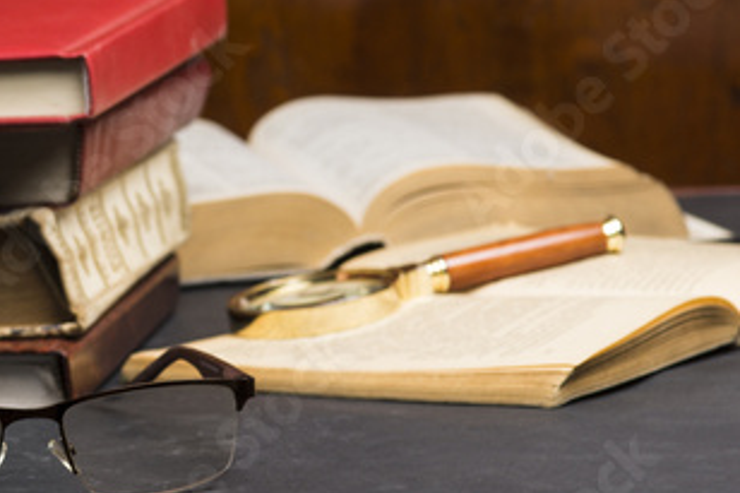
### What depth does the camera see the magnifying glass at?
90.3 centimetres

